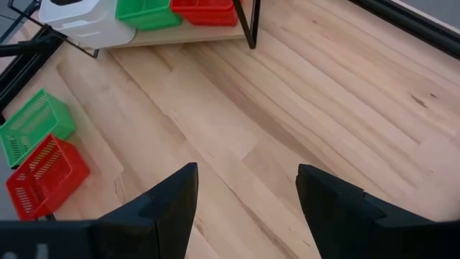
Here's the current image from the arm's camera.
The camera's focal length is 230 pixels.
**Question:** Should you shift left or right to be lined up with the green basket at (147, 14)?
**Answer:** Easy: left.

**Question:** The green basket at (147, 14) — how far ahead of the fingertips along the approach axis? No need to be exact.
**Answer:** 36 cm in the pointing direction.

